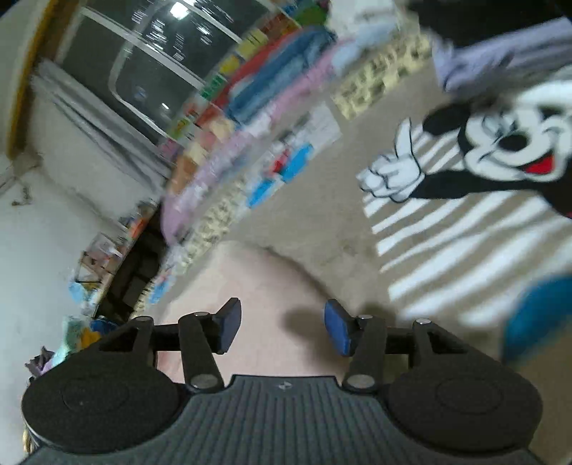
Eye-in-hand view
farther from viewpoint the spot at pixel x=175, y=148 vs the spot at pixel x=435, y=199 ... The spot at pixel x=175, y=148.
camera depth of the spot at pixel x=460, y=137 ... 17 cm.
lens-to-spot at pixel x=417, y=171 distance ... 20 cm.
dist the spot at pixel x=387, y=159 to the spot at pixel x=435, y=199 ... 9 cm.
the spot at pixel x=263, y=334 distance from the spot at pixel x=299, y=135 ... 48 cm.
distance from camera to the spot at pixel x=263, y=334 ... 23 cm.
